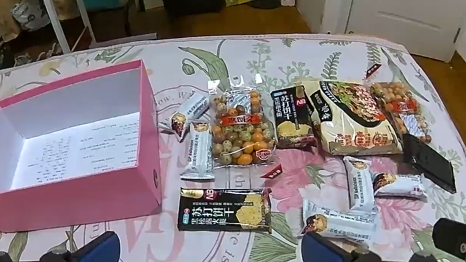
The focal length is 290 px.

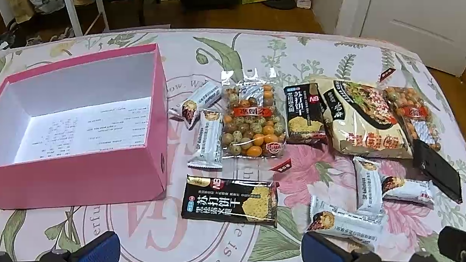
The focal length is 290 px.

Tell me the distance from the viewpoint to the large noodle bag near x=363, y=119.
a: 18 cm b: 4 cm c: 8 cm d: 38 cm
d
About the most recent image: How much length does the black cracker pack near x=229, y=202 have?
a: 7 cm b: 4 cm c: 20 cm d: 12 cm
d
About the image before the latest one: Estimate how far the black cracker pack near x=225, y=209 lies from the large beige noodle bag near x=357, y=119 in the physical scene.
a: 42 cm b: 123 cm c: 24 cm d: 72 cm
c
